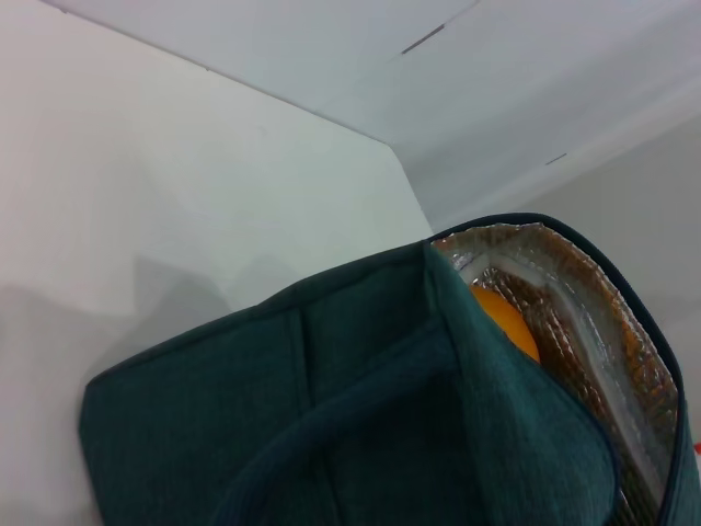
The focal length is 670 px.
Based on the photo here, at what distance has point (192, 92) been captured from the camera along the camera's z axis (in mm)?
472

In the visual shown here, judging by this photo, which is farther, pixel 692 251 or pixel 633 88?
pixel 692 251

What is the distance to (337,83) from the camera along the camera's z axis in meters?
0.607

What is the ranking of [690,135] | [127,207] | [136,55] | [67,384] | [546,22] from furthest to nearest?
[690,135] > [546,22] > [136,55] > [127,207] > [67,384]

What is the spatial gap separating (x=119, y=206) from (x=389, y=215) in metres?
0.396

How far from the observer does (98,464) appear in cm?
25.7

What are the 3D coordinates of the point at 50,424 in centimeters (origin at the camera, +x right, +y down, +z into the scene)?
(-11.5, 6.2, 26.4)

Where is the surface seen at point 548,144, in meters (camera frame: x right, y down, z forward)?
(0.327, -0.195, 1.074)

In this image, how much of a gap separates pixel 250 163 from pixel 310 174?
9.3 cm

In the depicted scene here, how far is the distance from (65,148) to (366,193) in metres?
0.380

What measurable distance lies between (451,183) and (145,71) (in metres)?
0.726

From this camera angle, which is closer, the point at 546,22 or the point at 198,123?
the point at 198,123

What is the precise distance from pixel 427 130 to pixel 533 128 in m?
0.231

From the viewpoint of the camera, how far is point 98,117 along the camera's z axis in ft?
1.225

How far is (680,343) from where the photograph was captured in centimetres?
130.5

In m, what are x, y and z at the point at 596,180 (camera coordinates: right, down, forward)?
(0.507, -0.173, 1.350)

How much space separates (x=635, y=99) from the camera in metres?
1.019

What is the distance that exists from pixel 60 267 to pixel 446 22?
1.330ft

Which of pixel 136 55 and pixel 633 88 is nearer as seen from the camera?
pixel 136 55

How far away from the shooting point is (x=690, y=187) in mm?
1287

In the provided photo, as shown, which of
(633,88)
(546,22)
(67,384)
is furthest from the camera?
(633,88)

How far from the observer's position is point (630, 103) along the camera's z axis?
1.032m

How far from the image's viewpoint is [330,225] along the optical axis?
573 mm
